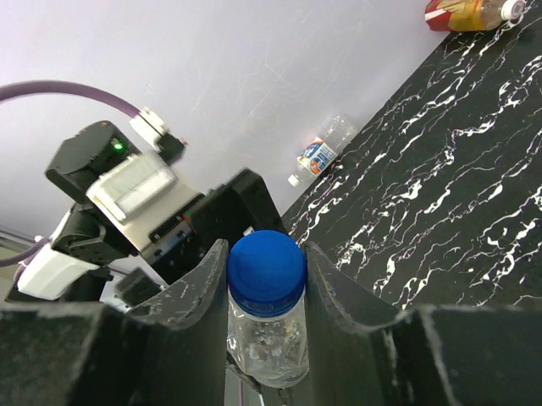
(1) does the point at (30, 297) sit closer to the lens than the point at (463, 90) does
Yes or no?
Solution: Yes.
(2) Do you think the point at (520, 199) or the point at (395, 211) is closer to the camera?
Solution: point at (520, 199)
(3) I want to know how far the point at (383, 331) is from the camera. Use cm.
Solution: 4.4
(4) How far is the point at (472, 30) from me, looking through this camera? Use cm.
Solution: 64.7
